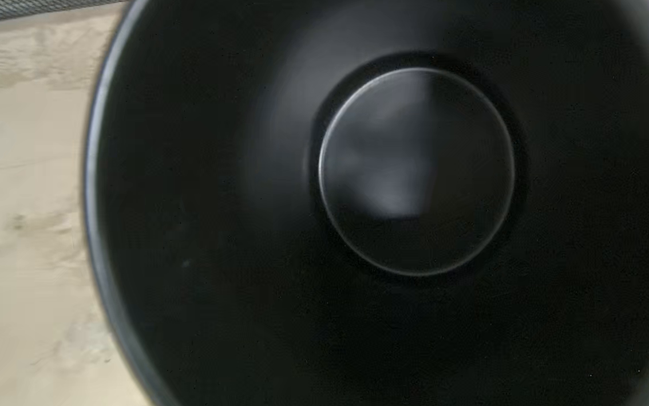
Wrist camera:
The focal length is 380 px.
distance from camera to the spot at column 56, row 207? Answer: The depth is 38.5 cm.
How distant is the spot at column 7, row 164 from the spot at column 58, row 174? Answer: Roughly 5.4 cm.
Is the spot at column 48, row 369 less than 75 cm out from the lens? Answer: yes
